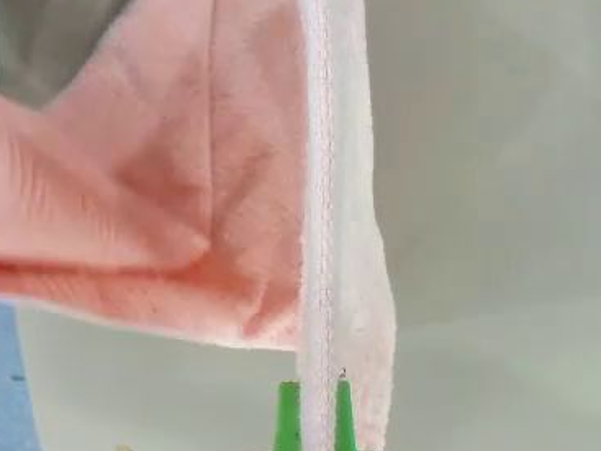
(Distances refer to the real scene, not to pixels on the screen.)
The distance separating the spot at (x=120, y=109) and the spot at (x=285, y=368) is roughly 25.9 cm.
From the viewpoint of this photo, the spot at (x=285, y=368) is 50.2 cm away.
The camera's distance to the spot at (x=10, y=435) comes out to 159.7 cm.
Relative to the camera, the spot at (x=508, y=376) sits at a depth of 48.1 cm.
The segment joining the spot at (x=146, y=179) and the spot at (x=554, y=286) has a length of 34.5 cm.
